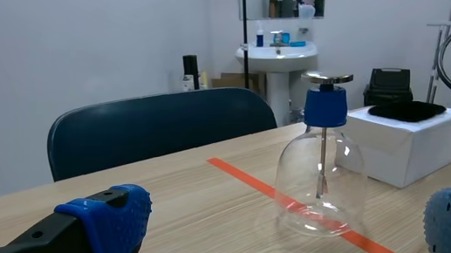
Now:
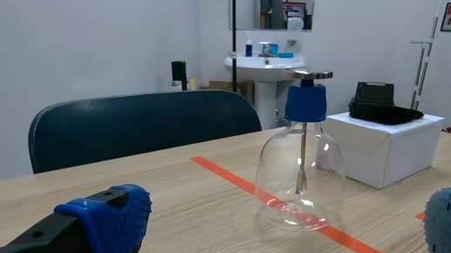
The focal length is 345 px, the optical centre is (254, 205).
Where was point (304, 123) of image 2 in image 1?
[324, 128]
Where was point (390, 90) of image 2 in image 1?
[406, 76]
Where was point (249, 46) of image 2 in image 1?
[260, 36]
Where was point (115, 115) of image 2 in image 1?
[131, 118]
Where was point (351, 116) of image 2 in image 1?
[370, 113]
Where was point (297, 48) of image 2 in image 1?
[309, 36]
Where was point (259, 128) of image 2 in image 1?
[274, 125]
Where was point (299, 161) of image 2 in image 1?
[320, 167]
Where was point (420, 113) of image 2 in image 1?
[442, 108]
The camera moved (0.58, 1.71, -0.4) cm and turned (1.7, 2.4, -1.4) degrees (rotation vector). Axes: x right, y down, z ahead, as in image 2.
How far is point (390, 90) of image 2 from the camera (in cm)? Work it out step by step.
In image 1: (406, 76)
Lens distortion: small
With the camera's turn undone = (406, 76) rotated by (-1.7, -2.4, 1.4) degrees = (390, 93)
Shift in y = 93 − 90 = 3 px, too small to triangulate
Depth by eye ≈ 235.8 cm
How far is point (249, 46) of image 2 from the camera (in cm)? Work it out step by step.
In image 1: (260, 36)
Lens distortion: small
With the camera's turn undone = (260, 36) rotated by (-1.7, -2.4, 1.4) degrees = (250, 49)
Shift in y = 49 − 46 = 3 px, too small to triangulate
Depth by eye ≈ 249.1 cm
